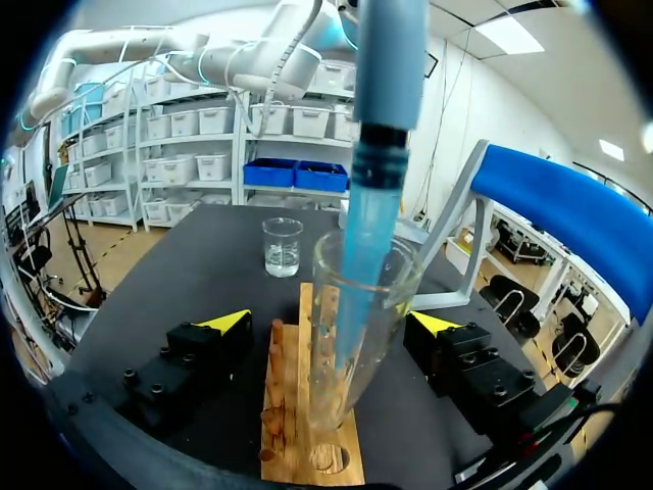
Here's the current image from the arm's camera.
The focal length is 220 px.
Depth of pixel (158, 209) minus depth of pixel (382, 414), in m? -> Roughly 1.45 m.
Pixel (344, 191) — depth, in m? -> Roughly 1.72 m.
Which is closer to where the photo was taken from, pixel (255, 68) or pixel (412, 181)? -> Pixel (255, 68).
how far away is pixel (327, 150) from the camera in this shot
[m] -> Roughly 2.10 m.
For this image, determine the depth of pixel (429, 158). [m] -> Roughly 2.19 m.
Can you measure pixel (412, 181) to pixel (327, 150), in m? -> Roughly 1.04 m.
